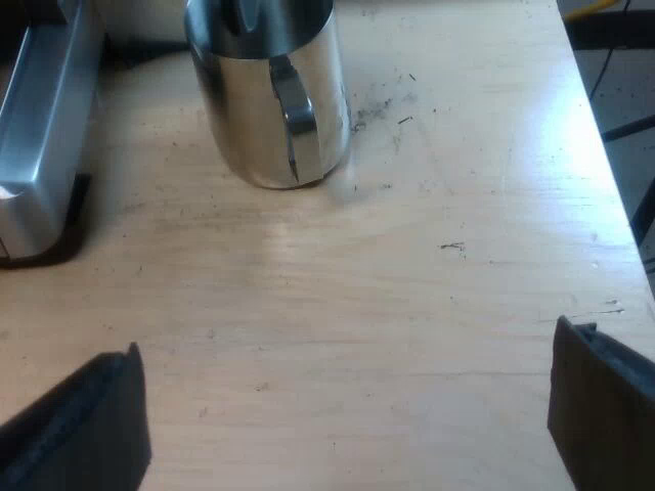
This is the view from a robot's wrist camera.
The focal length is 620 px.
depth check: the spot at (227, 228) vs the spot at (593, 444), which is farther The spot at (227, 228) is farther.
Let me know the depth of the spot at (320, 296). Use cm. It's roughly 31.5 cm from the lens.
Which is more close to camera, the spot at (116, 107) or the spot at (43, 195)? The spot at (43, 195) is closer to the camera.
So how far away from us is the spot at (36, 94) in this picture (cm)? It's roughly 32.8 cm from the lens.
